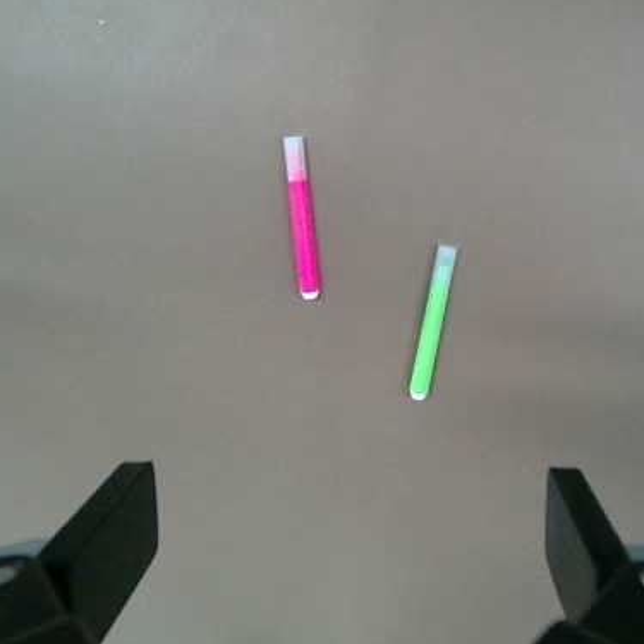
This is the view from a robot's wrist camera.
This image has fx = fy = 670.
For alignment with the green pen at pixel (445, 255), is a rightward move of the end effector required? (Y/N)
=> Y
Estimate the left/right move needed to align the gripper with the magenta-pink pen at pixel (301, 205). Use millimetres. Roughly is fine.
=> left 67 mm
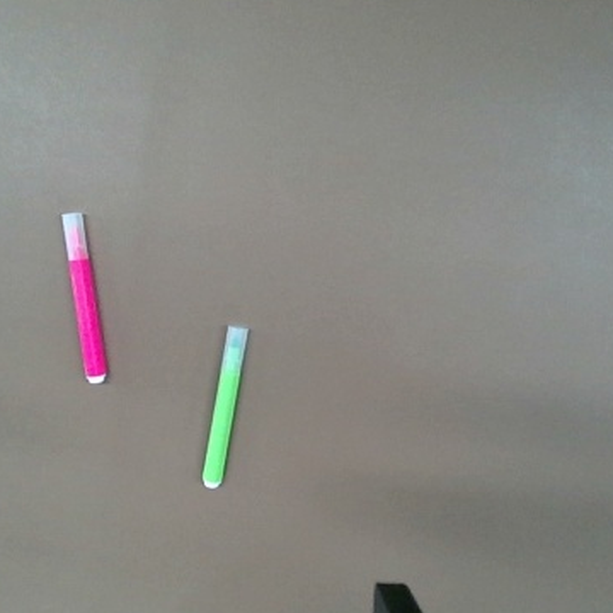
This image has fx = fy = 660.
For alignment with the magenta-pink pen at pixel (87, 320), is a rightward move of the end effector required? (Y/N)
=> N
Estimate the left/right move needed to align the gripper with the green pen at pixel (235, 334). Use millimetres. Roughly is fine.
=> right 18 mm
